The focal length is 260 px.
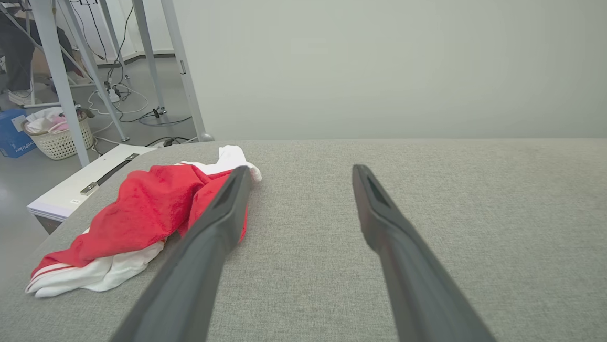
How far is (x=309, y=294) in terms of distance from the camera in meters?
0.235

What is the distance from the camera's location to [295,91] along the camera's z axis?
2.136 ft

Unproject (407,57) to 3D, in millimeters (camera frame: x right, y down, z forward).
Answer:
(240, -263, 582)

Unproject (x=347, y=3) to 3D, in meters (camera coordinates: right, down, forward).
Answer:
(0.094, -0.356, 0.523)

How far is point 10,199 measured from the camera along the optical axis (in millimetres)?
897

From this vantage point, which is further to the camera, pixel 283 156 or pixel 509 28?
pixel 509 28

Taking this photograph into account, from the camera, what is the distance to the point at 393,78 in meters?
0.614

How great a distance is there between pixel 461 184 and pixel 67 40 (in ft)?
8.986

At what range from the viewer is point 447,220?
0.296m

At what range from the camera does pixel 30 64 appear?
5.124 ft

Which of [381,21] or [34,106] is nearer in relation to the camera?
[381,21]

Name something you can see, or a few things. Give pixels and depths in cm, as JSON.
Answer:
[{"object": "garment", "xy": [139, 214], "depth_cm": 23.0}, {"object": "laundry basket", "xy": [59, 138], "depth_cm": 104.4}]

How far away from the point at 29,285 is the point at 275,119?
0.573 meters

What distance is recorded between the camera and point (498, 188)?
340 millimetres

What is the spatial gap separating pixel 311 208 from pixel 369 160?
13.9 centimetres

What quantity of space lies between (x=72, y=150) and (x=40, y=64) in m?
1.233

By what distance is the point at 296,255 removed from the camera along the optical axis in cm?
26.6

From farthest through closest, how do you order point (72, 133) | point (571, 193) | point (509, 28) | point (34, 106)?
point (34, 106)
point (72, 133)
point (509, 28)
point (571, 193)
